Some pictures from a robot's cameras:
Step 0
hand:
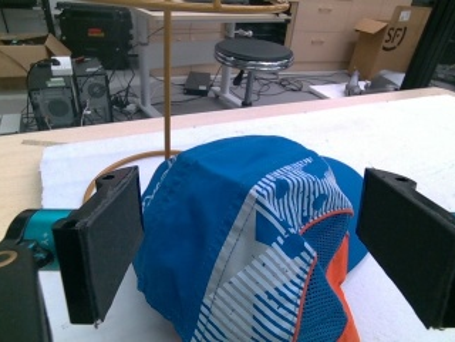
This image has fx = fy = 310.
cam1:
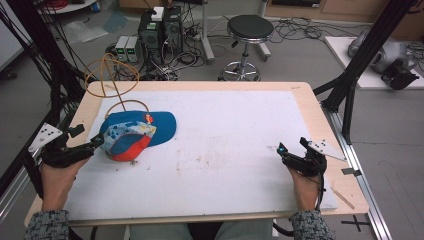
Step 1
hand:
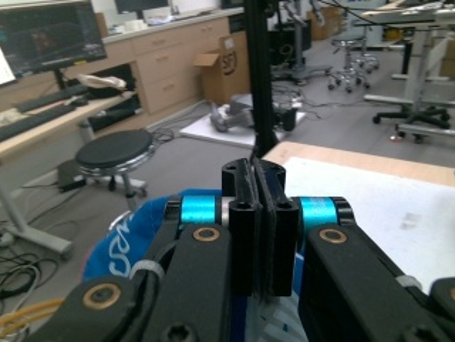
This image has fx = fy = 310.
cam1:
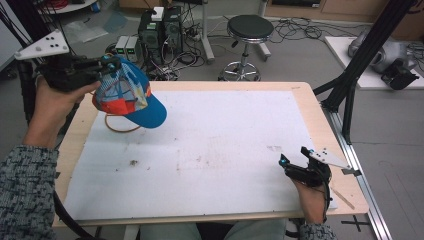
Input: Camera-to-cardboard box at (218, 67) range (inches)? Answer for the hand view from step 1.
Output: 116.5 inches
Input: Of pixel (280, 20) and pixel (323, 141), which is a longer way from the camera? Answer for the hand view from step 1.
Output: pixel (280, 20)
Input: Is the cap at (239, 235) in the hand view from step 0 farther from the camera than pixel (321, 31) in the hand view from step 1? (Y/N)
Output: N
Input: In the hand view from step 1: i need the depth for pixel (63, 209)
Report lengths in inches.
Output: 73.6 inches
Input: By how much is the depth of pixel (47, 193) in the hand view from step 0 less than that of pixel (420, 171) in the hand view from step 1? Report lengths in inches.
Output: 15.5 inches
